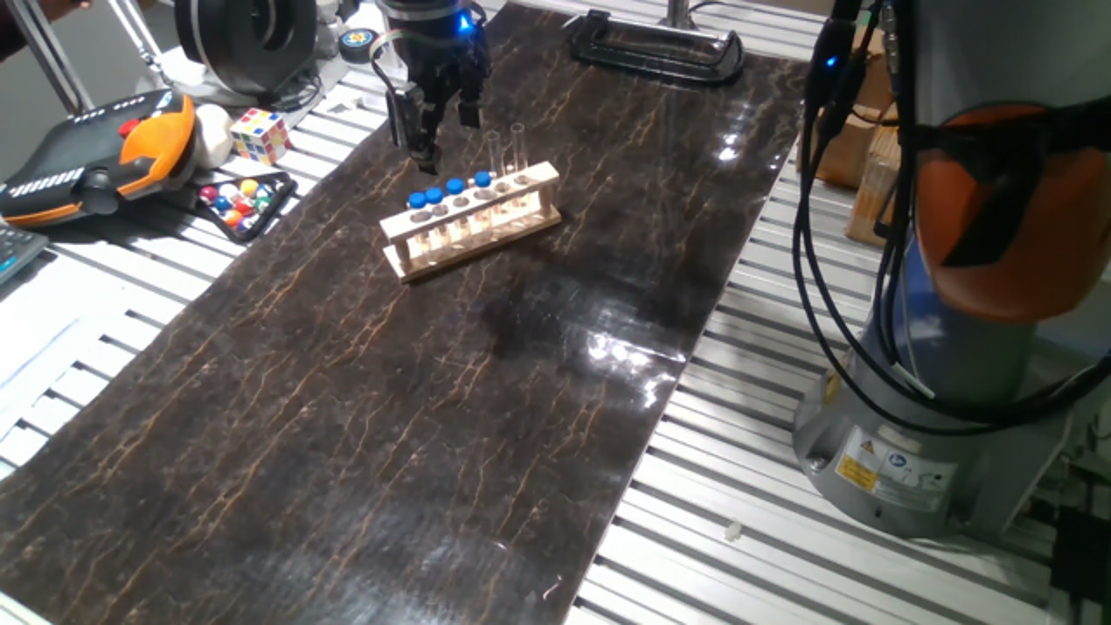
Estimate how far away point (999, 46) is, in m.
0.443
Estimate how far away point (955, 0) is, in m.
0.447
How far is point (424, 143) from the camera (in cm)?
76.8
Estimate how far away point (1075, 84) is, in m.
0.437
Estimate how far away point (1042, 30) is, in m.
0.431
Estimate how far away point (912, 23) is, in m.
0.481
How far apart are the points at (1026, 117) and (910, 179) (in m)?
0.077
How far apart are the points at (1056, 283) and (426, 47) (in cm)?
52.4
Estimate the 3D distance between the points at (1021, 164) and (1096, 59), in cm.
6.3
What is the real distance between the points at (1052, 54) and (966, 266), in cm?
12.8
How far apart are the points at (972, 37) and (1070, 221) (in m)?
0.119
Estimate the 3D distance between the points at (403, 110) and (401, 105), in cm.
0.5
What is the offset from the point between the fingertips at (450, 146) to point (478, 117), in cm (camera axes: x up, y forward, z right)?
3.4, 1.3, 2.8
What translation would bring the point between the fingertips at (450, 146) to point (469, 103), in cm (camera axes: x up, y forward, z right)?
4.7, 0.5, 1.9
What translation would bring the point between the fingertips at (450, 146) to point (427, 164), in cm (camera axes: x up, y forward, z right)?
-2.6, -4.2, -1.7
